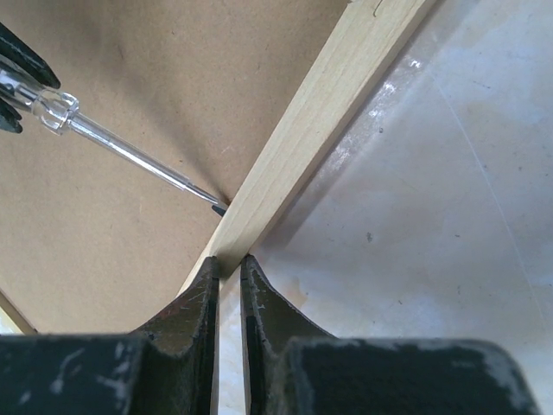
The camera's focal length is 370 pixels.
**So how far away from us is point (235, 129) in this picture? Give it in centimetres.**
13.0 cm.

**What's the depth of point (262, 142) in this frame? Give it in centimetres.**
12.6 cm.

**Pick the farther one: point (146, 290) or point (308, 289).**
Point (146, 290).

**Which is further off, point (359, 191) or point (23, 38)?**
Point (23, 38).

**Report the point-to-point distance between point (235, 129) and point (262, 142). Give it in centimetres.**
1.1 cm.

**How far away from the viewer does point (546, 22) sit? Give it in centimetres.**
9.1 cm.

